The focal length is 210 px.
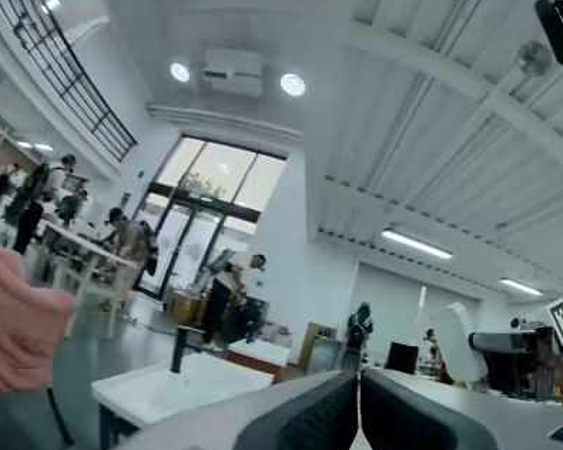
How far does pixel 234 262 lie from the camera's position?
2903mm

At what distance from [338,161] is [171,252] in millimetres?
4415

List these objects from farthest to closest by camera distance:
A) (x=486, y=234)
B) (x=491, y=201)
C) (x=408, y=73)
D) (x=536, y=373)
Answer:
(x=486, y=234) > (x=491, y=201) > (x=408, y=73) > (x=536, y=373)

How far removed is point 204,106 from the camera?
5.806 metres

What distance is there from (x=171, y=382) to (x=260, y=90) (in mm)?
5800

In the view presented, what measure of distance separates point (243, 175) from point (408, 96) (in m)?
4.825

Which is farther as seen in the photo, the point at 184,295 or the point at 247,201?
the point at 247,201

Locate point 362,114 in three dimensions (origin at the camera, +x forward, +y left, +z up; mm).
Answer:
(1774, -656, 1013)

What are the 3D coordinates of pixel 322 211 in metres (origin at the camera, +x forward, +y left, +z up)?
(3.793, -0.710, 0.249)

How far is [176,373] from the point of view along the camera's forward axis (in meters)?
0.706

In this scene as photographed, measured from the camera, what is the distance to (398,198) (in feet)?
8.349

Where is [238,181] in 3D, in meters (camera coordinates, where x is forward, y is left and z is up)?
(5.786, 1.101, 1.108)

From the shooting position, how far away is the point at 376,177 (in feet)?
7.834

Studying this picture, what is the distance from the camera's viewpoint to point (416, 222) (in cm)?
263.6

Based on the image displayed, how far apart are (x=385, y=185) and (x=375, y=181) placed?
0.470 ft

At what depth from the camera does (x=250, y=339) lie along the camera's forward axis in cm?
165.9

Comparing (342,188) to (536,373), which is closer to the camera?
(536,373)

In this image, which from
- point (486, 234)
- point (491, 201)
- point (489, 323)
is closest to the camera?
point (491, 201)

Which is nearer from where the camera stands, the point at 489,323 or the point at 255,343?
the point at 255,343

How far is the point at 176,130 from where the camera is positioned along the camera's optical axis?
653.5 centimetres

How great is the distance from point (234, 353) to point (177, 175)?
5744mm

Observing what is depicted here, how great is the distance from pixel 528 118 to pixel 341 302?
4.049 meters

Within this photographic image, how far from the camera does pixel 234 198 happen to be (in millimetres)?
5567
